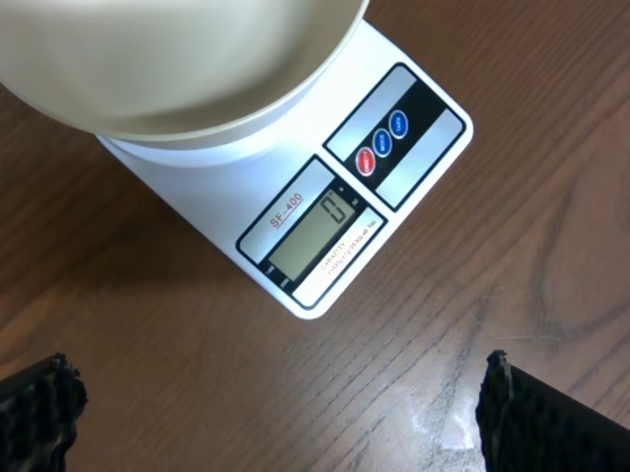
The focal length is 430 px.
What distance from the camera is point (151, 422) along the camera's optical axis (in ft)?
0.765

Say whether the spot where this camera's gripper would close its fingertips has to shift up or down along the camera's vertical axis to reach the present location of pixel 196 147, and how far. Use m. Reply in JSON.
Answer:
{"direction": "up", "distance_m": 0.069}

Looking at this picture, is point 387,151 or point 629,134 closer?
point 387,151

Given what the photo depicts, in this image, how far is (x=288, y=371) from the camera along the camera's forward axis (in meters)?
0.243

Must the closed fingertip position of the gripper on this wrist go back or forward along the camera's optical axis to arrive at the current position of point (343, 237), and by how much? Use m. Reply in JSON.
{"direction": "forward", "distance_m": 0.143}

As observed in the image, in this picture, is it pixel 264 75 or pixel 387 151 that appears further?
pixel 387 151

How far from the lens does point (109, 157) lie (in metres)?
0.248

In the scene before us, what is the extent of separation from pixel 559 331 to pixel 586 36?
0.611 ft

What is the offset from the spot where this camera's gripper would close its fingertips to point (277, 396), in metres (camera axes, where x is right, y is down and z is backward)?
(-0.014, 0.057, -0.146)

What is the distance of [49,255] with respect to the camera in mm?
239

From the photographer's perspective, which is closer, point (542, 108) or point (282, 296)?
point (282, 296)

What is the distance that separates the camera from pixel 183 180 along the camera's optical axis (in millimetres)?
229

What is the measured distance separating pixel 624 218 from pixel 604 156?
3.9 centimetres

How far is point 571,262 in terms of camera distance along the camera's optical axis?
0.863 feet

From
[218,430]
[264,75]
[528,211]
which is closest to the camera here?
[264,75]

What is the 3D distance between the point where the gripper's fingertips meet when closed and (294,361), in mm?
153

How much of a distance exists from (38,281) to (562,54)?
349mm

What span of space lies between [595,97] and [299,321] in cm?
23.0

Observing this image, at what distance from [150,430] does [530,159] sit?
0.275 metres

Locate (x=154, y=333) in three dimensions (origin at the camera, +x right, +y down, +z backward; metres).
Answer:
(-0.093, 0.056, -0.239)

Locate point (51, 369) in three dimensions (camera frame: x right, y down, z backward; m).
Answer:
(-0.055, 0.028, -0.085)

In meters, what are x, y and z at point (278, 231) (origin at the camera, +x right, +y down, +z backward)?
(-0.020, -0.002, -0.232)

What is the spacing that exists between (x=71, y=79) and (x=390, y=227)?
0.179 meters

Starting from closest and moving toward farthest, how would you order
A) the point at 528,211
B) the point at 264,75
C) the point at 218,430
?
the point at 264,75
the point at 218,430
the point at 528,211

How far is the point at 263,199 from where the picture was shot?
0.759 feet

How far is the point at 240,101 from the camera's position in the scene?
210mm

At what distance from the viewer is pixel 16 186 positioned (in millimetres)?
241
